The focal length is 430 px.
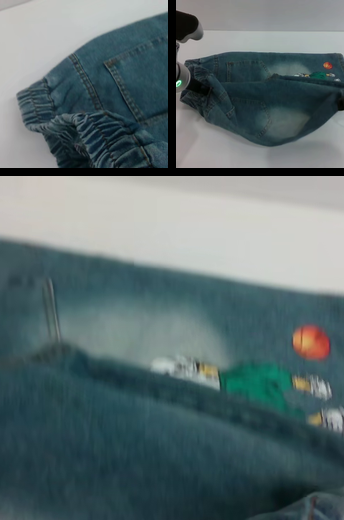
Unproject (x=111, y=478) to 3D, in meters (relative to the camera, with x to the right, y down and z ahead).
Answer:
(-0.035, 0.076, 0.255)

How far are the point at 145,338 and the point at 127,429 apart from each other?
0.08 metres

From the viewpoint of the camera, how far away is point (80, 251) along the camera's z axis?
1.265ft

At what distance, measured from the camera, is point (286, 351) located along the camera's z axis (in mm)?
318

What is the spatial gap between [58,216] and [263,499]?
31.2 cm

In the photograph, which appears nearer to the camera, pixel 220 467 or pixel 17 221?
pixel 220 467

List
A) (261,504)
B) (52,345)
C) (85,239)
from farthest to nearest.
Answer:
(85,239) → (52,345) → (261,504)

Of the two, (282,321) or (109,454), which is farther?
(282,321)

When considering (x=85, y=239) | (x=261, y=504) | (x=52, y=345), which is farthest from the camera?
(x=85, y=239)

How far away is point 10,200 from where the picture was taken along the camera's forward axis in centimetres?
43.0

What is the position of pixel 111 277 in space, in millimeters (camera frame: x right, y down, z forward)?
(-50, -59, 364)

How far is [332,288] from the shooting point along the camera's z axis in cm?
35.5

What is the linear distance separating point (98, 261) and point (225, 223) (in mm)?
125

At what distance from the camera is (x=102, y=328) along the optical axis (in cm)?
33.2

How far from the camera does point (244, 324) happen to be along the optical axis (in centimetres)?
33.4

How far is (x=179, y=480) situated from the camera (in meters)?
0.25

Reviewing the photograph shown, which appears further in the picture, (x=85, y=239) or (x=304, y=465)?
(x=85, y=239)

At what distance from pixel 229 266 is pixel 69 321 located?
14.2 centimetres

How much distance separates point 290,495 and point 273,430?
4.0cm

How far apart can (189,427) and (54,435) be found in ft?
0.27

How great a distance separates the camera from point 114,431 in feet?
0.87

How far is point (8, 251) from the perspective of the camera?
382 millimetres

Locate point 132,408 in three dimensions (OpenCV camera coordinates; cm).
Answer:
(-2.5, 3.9, 27.7)
